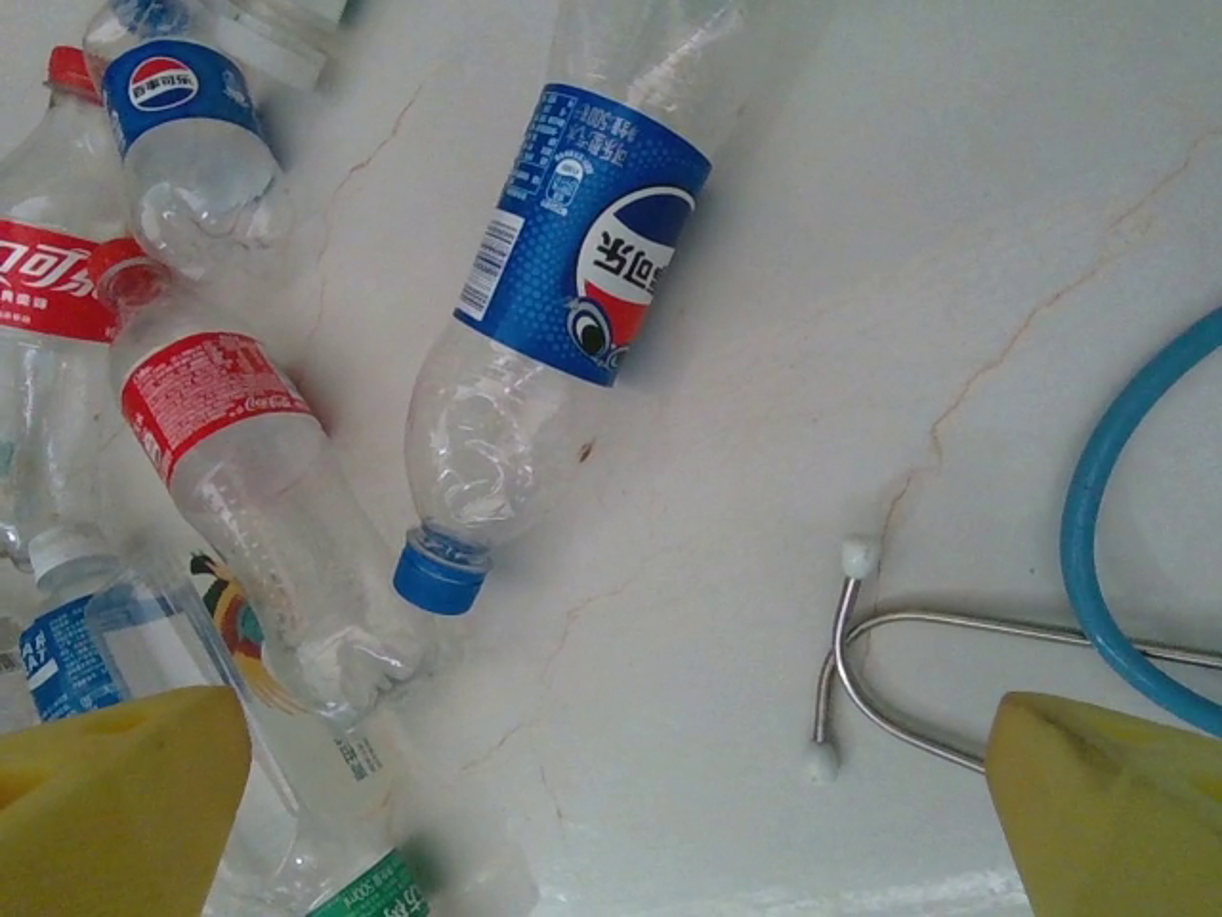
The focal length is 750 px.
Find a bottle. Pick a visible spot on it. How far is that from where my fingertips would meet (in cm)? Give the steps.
Where the fingertips would meet: pixel (618, 727), depth: about 9.4 cm
Bottle: pixel (646, 90), depth: about 21.4 cm
Forward = object depth - fingertip depth = 21.4 - 9.4 = 12.0 cm
Right of the fingertips: about 1.0 cm
Down from the fingertips: about -13.9 cm
Straight-line distance = sqrt(forward^2 + right^2 + down^2) = sqrt(12.0^2 + 1.0^2 + (-13.9)^2) = 18.4 cm
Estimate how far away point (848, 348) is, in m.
0.240
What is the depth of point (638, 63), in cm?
21.5
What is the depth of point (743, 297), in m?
0.254
